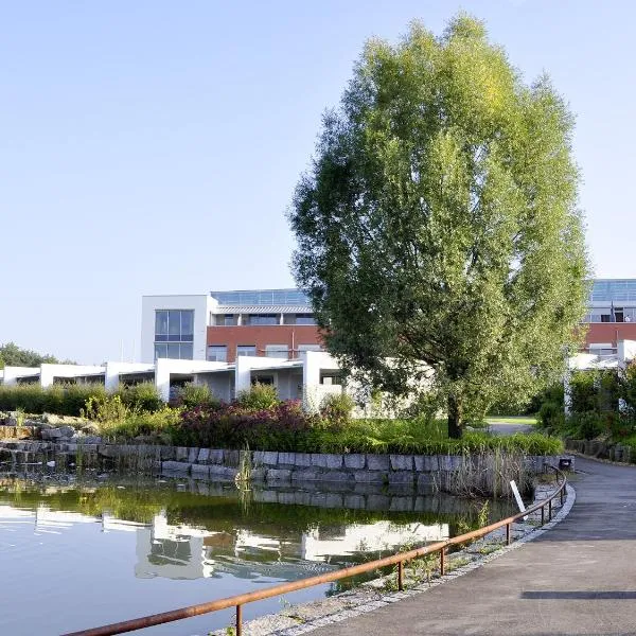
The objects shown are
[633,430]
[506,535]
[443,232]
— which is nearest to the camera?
[506,535]

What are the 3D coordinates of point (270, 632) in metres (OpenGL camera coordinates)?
(-0.40, -2.64, -7.11)

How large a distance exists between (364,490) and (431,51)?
11.5 metres

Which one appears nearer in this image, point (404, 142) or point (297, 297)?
point (404, 142)

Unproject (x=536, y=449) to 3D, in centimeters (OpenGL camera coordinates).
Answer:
(547, -330, -2112)

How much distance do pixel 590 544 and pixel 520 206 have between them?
444 inches

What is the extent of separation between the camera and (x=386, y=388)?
2248 centimetres

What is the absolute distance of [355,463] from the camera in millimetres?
22250

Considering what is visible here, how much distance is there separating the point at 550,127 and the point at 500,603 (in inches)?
664

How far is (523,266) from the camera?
21328mm

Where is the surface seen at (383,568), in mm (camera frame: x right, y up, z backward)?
(852, -3276, -11047)

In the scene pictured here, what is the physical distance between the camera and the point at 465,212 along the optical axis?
20.5 meters

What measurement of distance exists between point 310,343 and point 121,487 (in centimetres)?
3930

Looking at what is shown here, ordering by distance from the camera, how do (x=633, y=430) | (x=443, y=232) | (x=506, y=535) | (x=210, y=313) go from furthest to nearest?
1. (x=210, y=313)
2. (x=633, y=430)
3. (x=443, y=232)
4. (x=506, y=535)

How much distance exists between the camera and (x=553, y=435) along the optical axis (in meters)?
31.3

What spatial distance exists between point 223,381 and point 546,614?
41215 mm

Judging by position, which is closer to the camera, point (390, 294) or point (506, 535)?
point (506, 535)

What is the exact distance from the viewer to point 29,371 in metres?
50.8

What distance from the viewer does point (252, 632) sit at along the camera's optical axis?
23.4 feet

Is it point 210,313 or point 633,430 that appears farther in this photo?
point 210,313

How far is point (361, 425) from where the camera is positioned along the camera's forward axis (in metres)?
24.1

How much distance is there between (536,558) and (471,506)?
725 cm

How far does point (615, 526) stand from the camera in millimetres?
12750
